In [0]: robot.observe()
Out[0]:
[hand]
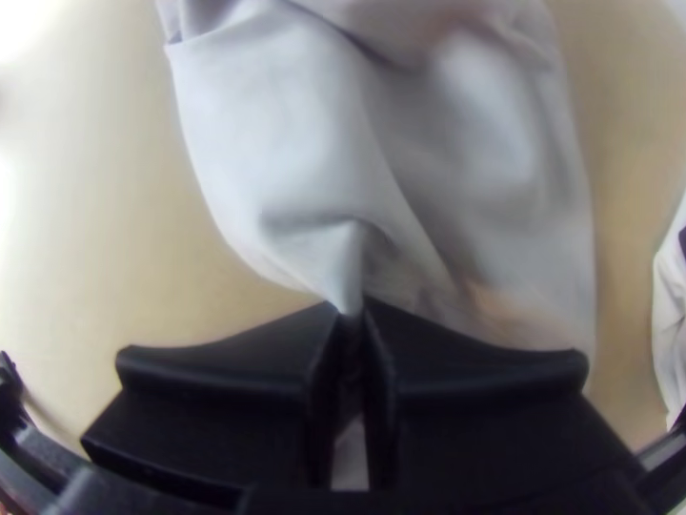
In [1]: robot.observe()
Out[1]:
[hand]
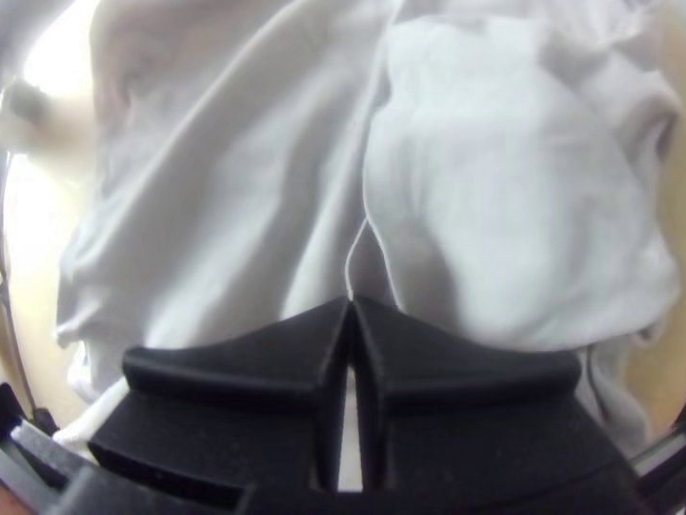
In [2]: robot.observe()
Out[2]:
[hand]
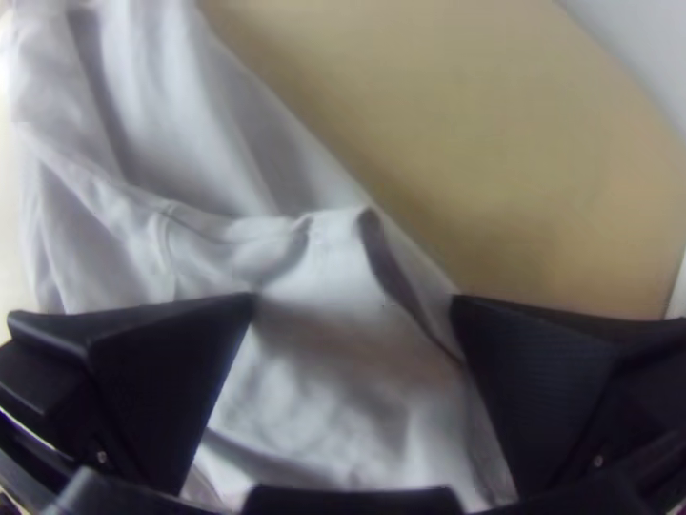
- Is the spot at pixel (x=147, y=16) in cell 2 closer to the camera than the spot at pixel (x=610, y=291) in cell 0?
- Yes.
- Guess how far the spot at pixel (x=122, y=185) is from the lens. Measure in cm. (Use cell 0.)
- 15.4 centimetres.
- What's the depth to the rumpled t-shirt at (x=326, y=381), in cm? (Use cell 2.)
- 10.8 centimetres.
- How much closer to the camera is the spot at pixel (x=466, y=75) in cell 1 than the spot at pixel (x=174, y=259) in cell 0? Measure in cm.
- 3.3 centimetres.
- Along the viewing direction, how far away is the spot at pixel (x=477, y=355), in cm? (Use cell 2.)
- 8.9 centimetres.
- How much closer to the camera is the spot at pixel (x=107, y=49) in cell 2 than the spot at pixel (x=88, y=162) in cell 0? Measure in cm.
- 2.8 centimetres.
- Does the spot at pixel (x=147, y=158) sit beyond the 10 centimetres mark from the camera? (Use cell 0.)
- Yes.
